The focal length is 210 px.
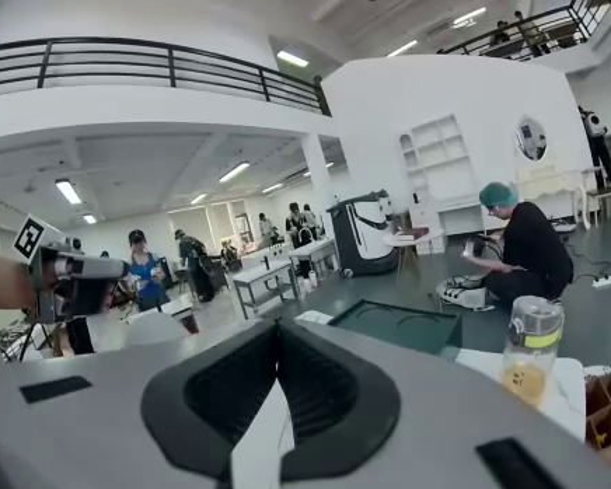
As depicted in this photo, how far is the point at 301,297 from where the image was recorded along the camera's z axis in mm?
2750

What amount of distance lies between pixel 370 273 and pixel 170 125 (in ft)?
10.008

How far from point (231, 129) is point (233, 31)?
87.58 inches

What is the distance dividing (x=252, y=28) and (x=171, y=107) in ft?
9.385

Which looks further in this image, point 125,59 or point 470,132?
point 470,132

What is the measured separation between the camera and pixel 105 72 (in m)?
1.251

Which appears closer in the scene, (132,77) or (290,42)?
(132,77)

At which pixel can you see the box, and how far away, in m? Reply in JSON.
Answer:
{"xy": [395, 327], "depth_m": 0.411}

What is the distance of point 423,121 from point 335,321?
137.64 inches

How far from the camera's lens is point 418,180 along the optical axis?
3.092 metres

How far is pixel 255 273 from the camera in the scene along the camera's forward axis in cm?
249.4

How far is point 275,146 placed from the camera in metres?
3.983

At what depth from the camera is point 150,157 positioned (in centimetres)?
261.6

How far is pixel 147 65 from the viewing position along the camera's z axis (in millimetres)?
1564

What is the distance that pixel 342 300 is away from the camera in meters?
2.392

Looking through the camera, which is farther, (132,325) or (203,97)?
(203,97)

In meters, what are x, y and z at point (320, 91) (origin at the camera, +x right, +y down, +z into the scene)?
(0.381, -3.129, 3.720)

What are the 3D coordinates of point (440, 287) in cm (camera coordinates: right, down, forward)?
(121.4, 41.1, 178.6)
